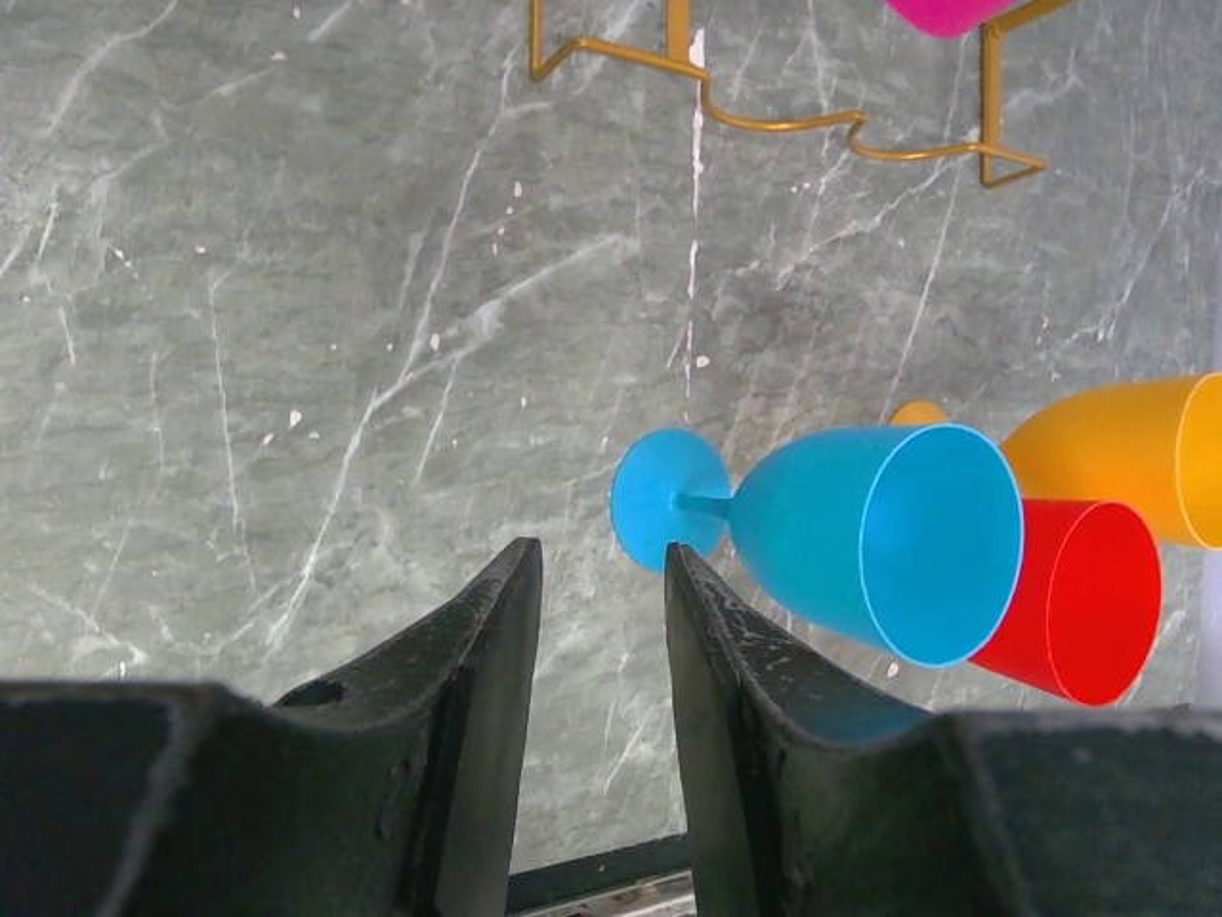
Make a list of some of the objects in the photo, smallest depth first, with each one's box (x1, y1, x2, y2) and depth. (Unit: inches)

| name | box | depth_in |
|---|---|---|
| blue plastic wine glass | [611, 424, 1023, 667] | 12.0 |
| red plastic cup | [972, 499, 1163, 707] | 13.1 |
| gold wire rack | [529, 0, 1073, 187] | 20.6 |

